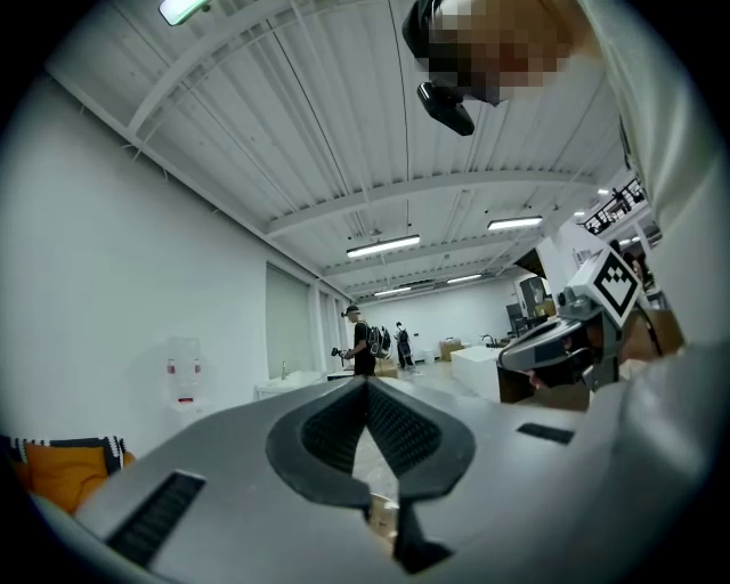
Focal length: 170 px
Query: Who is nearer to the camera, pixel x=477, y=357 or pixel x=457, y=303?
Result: Pixel x=477, y=357
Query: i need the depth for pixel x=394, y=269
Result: 476 centimeters
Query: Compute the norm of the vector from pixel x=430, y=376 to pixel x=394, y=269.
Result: 307 centimeters
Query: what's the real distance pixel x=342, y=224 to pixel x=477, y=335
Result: 543 centimeters
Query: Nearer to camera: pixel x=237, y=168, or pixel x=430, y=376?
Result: Pixel x=237, y=168
